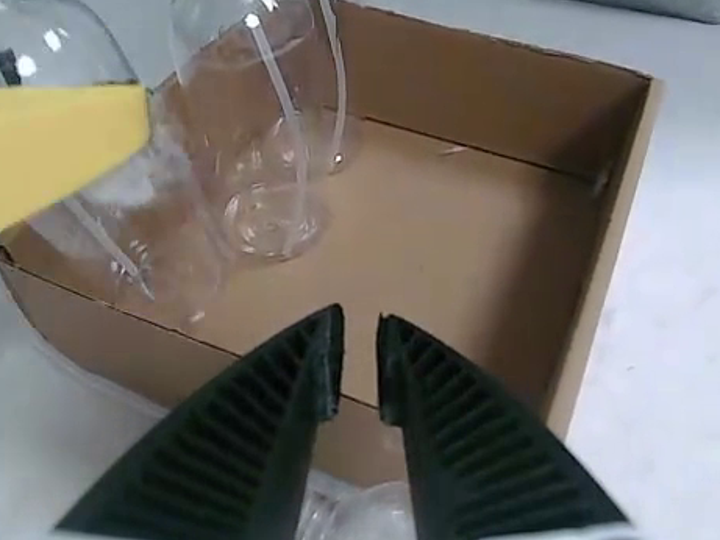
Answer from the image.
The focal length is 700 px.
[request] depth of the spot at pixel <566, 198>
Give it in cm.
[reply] approximately 28.4 cm
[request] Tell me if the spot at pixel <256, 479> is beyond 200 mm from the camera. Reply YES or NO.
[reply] NO
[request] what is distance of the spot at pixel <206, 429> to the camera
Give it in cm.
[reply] approximately 10.3 cm
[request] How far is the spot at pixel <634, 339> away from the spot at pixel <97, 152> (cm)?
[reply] approximately 18.9 cm
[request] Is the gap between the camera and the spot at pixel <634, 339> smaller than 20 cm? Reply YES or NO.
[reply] NO
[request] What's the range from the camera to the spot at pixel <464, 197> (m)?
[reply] approximately 0.285 m
